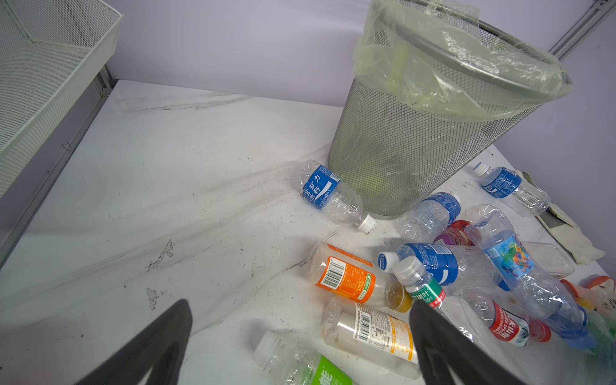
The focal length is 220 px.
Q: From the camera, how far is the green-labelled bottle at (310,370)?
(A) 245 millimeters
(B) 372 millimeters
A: A
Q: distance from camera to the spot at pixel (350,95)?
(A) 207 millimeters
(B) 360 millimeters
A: B
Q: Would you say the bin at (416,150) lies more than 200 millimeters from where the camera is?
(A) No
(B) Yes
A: B
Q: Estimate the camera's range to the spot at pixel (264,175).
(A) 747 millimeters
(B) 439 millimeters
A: B
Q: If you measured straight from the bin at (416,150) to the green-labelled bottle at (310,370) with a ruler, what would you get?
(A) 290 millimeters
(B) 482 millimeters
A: A
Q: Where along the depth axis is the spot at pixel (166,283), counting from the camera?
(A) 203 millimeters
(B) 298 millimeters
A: B
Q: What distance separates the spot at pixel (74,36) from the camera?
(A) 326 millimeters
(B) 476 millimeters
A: A
